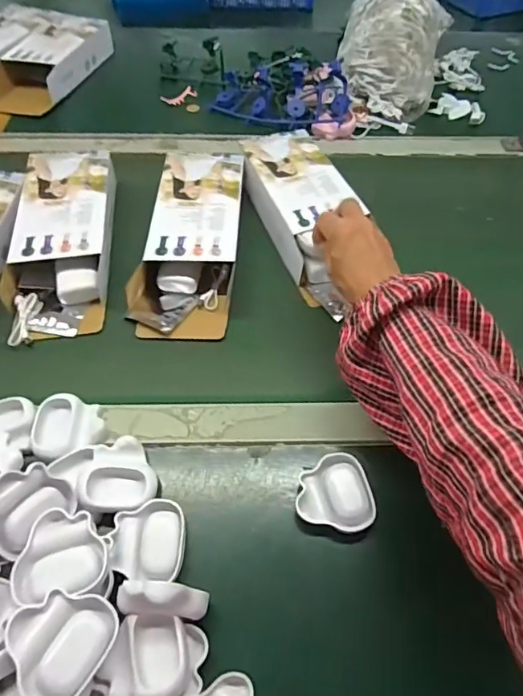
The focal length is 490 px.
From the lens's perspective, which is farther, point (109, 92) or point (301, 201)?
point (109, 92)

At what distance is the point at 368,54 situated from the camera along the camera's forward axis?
715mm

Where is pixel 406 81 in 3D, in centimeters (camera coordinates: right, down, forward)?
(22.5, -41.2, 73.0)

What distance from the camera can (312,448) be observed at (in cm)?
44.7

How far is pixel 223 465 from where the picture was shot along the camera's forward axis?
436 mm

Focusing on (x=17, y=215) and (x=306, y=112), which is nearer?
(x=17, y=215)

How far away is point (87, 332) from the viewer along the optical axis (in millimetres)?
516

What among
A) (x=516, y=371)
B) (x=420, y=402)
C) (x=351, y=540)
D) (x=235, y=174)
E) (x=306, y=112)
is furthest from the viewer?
(x=306, y=112)

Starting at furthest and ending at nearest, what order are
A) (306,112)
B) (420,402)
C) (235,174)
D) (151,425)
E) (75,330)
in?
1. (306,112)
2. (235,174)
3. (75,330)
4. (151,425)
5. (420,402)

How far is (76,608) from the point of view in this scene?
33.9 cm

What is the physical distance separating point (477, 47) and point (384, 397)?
0.810 meters

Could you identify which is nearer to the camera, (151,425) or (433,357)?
(433,357)

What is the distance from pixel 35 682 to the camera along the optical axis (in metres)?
0.310

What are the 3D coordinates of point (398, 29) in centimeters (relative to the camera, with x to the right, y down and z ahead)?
(20.6, -48.0, 70.9)

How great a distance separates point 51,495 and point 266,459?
0.175 metres

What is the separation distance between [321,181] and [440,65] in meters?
0.434

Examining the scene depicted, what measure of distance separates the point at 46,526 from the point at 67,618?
0.067 metres

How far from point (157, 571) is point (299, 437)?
0.525 feet

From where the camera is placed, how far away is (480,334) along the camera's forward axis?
377 millimetres

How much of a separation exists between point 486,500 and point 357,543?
0.161 m

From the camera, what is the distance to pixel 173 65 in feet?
2.677

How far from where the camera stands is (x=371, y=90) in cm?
72.3

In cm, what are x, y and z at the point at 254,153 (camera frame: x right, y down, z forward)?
(-0.9, -24.4, 60.3)
